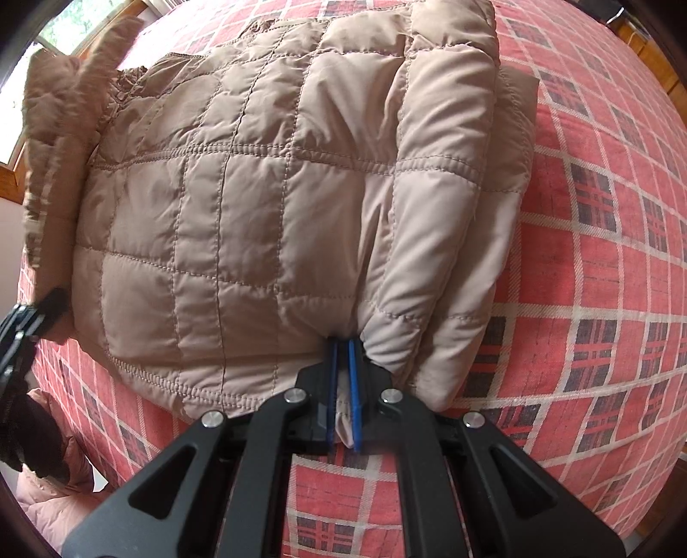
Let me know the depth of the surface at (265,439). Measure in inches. 2.4 inches
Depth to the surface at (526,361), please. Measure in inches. 4.3 inches
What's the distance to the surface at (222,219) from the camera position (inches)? 4.9 inches
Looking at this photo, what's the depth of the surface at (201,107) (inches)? 4.9 inches
